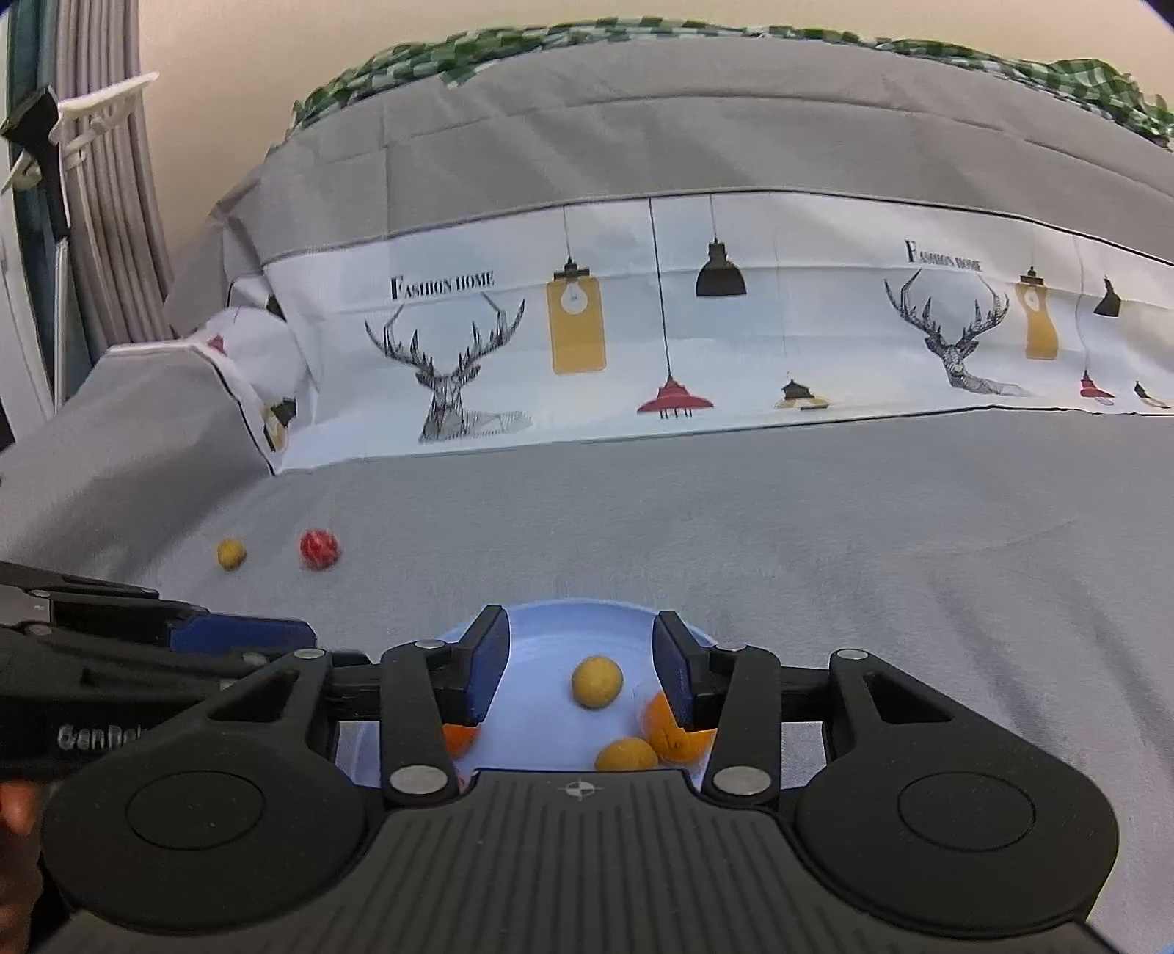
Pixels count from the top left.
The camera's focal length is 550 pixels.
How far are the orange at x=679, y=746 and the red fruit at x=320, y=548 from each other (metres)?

The distance is about 0.306 m.

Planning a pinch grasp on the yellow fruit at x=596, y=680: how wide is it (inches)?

roughly 1.0 in

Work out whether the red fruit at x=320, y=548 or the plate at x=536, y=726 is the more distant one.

The red fruit is more distant.

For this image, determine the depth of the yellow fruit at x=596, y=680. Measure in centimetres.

Looks like 26.8 cm.

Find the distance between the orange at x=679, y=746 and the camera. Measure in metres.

Somewhere near 0.224 m.

